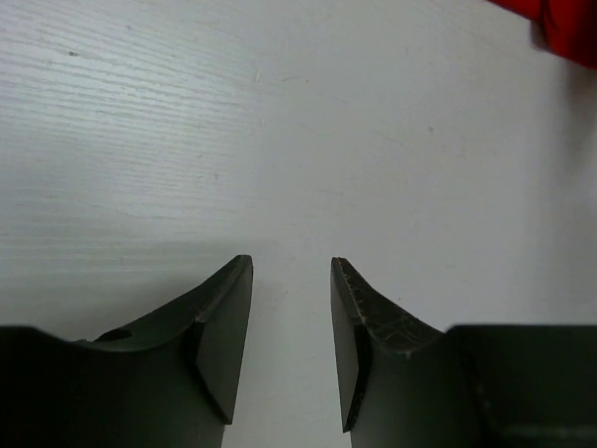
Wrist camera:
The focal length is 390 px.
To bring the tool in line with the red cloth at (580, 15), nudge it right.
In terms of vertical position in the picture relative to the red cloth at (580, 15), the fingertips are further down.
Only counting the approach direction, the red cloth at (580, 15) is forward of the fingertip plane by 27 cm.
